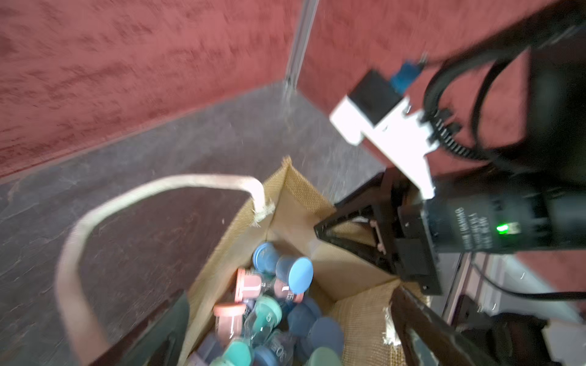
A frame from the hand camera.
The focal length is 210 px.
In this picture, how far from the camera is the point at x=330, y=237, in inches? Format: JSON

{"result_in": 8.3}

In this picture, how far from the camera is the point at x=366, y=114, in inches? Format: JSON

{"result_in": 5.8}

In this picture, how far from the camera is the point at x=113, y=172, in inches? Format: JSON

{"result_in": 15.9}

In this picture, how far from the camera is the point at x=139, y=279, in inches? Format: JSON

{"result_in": 12.9}

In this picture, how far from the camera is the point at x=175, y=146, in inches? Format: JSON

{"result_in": 18.6}

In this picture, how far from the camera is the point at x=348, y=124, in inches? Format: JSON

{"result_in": 6.1}

